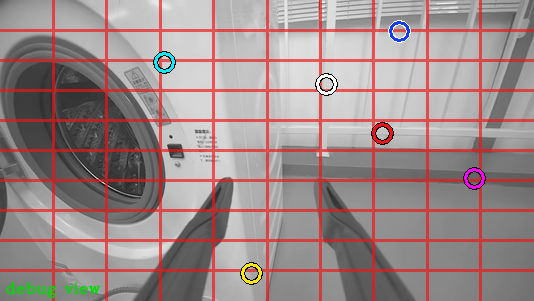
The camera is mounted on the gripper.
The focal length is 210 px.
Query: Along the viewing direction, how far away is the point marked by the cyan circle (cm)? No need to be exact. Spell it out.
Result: Twenty-four centimetres
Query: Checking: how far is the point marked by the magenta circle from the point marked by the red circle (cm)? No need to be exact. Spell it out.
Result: Forty-six centimetres
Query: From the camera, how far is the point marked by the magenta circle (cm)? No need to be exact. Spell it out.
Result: Ninety-one centimetres
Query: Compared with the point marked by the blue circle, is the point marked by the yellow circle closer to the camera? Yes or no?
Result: Yes
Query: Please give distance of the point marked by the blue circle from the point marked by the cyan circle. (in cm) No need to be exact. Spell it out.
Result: One hundred six centimetres
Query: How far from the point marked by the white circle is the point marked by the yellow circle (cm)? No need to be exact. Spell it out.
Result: Eighty-three centimetres
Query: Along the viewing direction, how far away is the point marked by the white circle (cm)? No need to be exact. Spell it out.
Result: Ninety-three centimetres
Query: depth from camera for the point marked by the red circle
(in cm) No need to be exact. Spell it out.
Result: One hundred one centimetres
